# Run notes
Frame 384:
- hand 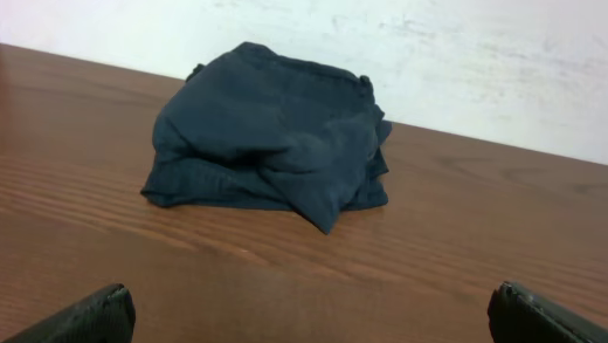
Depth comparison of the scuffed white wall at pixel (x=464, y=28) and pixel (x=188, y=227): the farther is the scuffed white wall at pixel (x=464, y=28).
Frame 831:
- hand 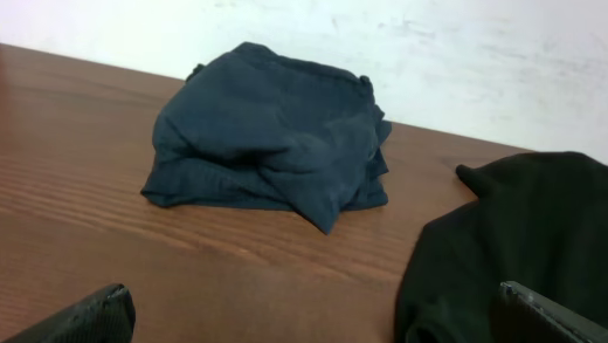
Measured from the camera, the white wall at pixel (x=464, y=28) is fifty-two centimetres away.
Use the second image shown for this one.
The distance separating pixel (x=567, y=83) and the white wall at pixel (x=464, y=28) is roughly eighteen centimetres.
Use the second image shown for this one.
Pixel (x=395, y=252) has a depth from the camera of thirty-five centimetres.
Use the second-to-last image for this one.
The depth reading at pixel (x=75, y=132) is forty-three centimetres.
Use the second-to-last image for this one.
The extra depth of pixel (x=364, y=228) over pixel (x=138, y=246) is seven centimetres.
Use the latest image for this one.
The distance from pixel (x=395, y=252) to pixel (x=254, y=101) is twenty centimetres.
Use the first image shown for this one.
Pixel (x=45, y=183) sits thirty-six centimetres from the camera.
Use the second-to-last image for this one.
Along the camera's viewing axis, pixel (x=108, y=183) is thirty-seven centimetres out.
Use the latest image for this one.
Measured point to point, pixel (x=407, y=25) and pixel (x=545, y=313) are fifty-two centimetres apart.
